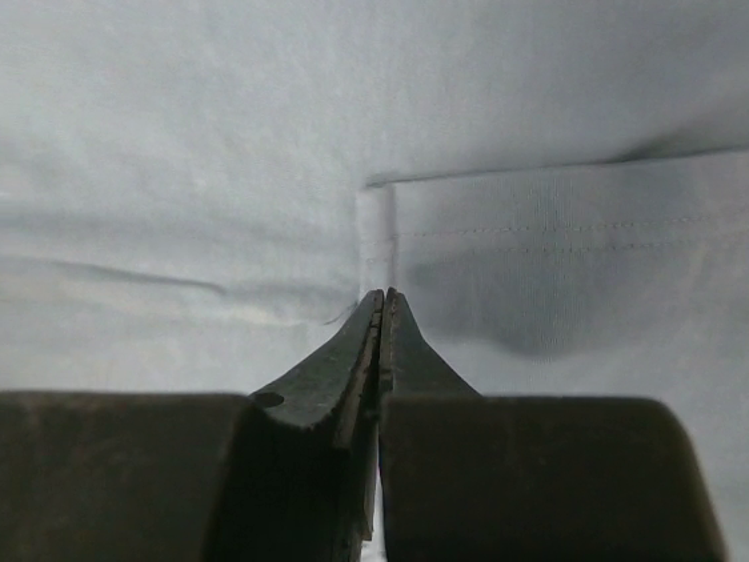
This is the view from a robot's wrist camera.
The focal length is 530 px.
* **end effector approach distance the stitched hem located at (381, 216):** 2.9 cm
